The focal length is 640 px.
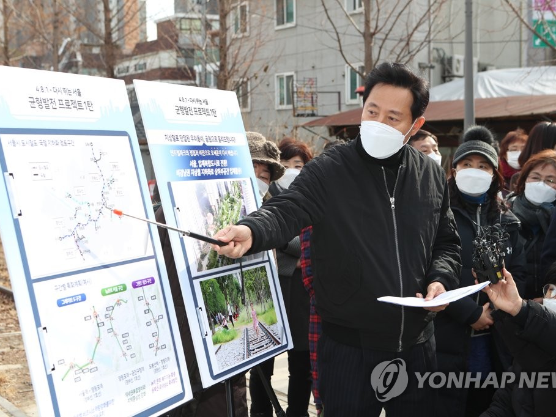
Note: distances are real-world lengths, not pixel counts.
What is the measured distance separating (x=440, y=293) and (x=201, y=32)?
1008 cm

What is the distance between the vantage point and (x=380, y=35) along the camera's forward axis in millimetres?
19651

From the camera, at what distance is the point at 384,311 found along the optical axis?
2690mm

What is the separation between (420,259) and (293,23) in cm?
2170

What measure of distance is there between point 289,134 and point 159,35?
5611mm

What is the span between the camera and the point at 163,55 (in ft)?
99.8

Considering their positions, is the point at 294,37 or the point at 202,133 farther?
the point at 294,37

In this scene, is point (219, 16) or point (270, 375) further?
point (219, 16)

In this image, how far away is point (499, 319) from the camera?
2636 millimetres

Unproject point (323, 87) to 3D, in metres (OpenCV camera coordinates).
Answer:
(1.67, -4.41, 23.34)

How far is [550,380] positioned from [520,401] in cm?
25

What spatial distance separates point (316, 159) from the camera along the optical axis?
9.50 feet

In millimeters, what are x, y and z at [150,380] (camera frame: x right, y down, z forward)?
(-518, 701, 2624)

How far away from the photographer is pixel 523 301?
8.48 feet

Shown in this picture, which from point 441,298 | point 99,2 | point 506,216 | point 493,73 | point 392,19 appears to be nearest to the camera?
point 441,298

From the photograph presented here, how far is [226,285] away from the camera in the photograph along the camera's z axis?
10.1 ft

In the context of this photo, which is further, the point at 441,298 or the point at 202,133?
the point at 202,133

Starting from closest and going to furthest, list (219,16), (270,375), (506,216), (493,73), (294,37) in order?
(506,216), (270,375), (219,16), (493,73), (294,37)

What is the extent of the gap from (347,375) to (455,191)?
62.8 inches

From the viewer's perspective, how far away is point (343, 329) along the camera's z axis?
2.81m

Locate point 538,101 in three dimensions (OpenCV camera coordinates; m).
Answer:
(5.24, -2.15, 12.88)

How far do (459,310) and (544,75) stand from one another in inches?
538

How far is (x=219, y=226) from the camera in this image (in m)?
3.13
